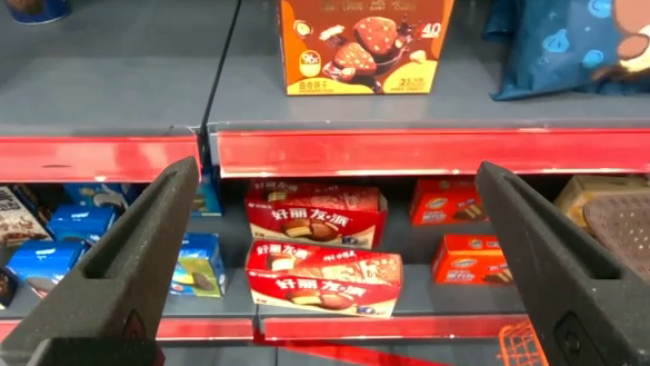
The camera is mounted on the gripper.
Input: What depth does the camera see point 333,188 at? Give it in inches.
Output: around 25.2 in
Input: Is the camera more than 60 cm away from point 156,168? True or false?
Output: false
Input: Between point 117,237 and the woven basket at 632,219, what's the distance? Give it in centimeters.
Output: around 40.8 cm
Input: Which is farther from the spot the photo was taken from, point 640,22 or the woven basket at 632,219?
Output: the woven basket at 632,219
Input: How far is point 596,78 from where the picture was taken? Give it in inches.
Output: around 12.5 in
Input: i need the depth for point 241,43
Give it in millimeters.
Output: around 414 mm
